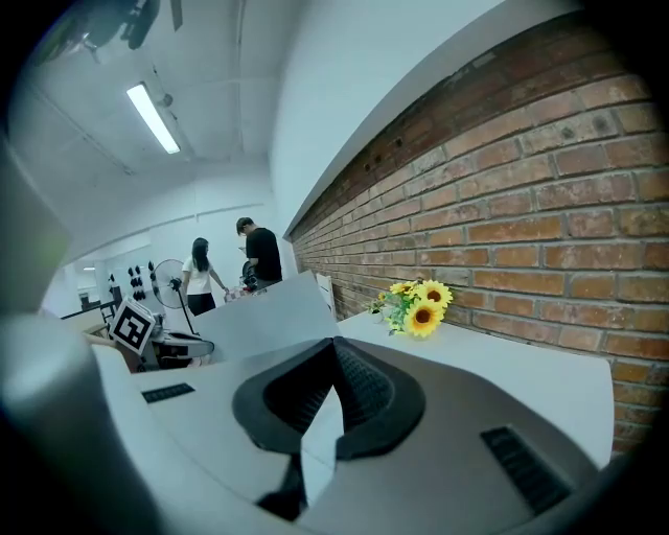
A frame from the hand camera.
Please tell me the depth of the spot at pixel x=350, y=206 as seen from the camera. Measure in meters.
Roughly 0.816 m from the viewpoint.
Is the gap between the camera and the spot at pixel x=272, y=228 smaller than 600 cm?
yes
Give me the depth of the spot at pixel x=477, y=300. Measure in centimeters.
The spot at pixel x=477, y=300 sits about 33.8 cm away.
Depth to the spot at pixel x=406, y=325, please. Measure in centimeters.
The spot at pixel x=406, y=325 sits about 36.1 cm away.
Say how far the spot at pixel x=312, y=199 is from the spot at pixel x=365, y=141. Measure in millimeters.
~634 mm
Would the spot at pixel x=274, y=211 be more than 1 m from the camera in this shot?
yes
